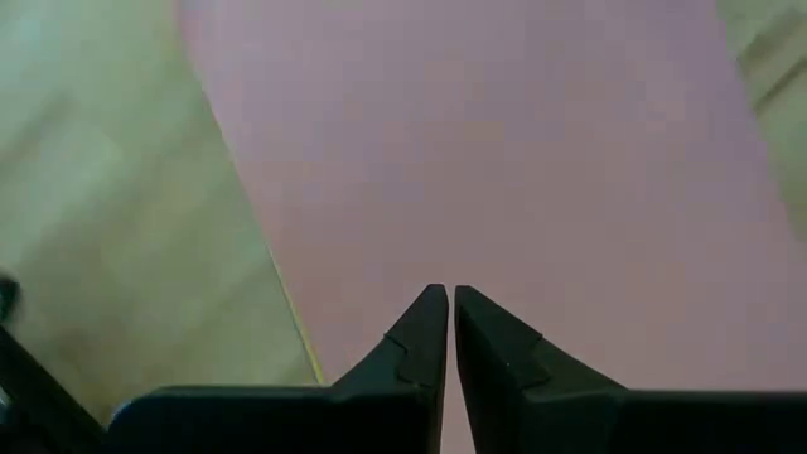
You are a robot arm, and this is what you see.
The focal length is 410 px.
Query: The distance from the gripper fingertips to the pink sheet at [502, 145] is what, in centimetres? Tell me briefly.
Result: 11 centimeters away.
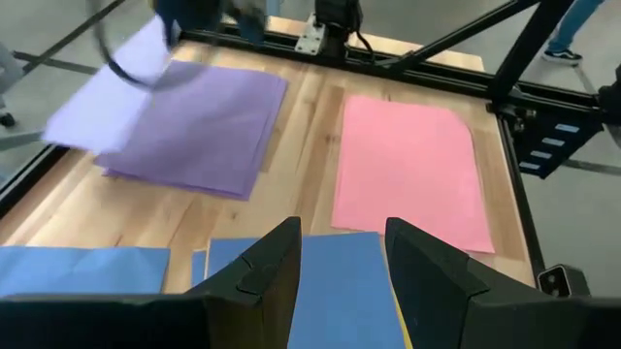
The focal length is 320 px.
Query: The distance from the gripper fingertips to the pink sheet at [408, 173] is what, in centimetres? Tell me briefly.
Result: 44 centimeters away.
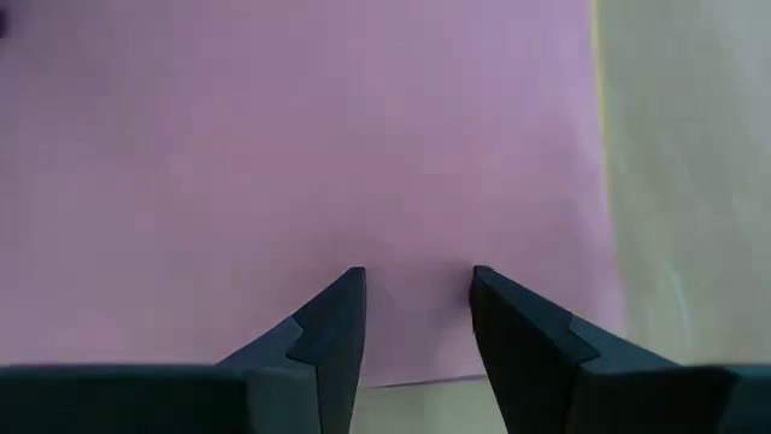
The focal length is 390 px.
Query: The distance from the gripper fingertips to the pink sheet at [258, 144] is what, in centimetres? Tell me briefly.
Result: 6 centimeters away.
